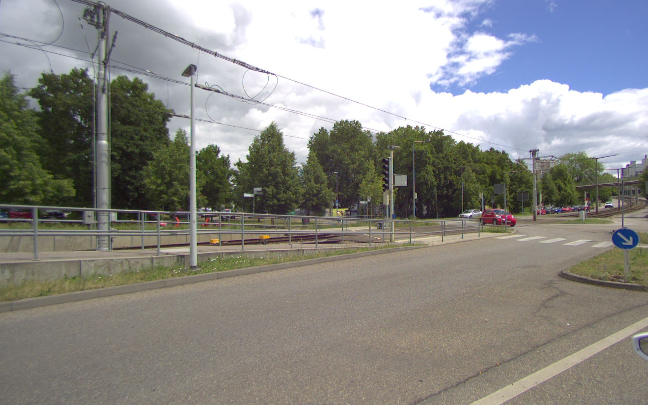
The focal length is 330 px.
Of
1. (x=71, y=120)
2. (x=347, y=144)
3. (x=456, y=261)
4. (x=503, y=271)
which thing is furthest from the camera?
(x=347, y=144)

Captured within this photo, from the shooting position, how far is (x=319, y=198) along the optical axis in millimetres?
40260

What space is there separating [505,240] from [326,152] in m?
64.9

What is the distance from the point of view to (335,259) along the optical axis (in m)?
8.75

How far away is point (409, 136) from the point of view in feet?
177

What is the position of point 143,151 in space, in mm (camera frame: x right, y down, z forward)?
(-15388, -4296, 27972)

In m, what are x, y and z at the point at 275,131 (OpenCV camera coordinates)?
(-4.78, -6.61, 31.16)

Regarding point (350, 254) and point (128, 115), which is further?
point (128, 115)

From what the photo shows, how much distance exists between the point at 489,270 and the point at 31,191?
23680 mm

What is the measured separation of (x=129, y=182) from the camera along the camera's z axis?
2608 centimetres

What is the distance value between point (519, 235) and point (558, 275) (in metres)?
10.9

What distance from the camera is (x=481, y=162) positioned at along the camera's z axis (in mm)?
66213

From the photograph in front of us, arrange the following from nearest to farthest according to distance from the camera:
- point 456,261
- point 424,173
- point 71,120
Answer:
point 456,261, point 71,120, point 424,173

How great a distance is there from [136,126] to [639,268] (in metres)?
30.5

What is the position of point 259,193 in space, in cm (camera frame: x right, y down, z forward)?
(-607, -101, 2988)

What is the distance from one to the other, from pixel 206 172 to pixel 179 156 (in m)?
9.84

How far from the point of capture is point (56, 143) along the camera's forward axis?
2678cm

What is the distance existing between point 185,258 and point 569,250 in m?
12.3

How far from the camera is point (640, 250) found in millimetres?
10012

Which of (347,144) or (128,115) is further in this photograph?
(347,144)

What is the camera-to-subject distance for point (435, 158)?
191 ft

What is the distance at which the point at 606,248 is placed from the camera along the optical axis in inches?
433

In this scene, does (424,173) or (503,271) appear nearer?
(503,271)
